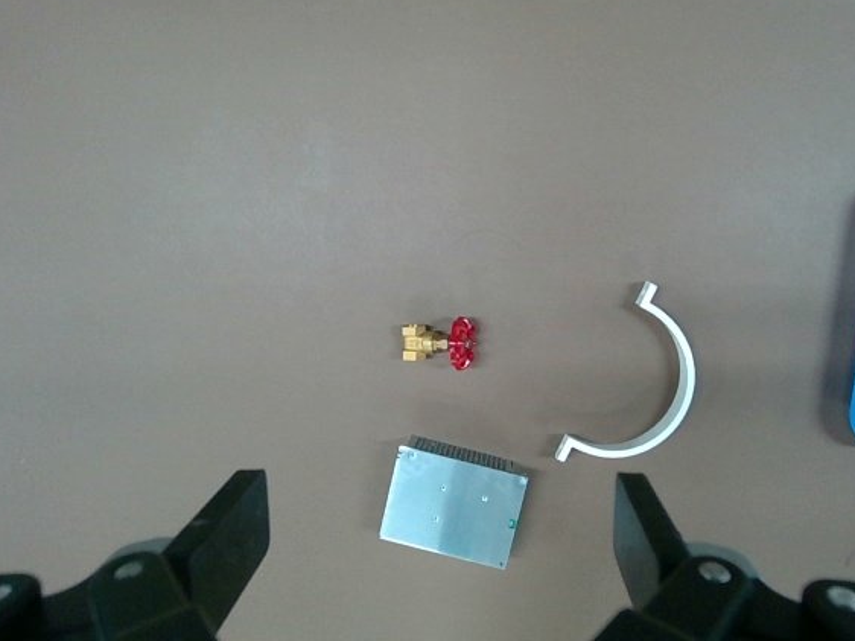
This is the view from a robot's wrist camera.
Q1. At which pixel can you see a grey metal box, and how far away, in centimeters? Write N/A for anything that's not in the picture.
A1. (454, 504), 58 cm

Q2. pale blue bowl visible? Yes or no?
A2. No

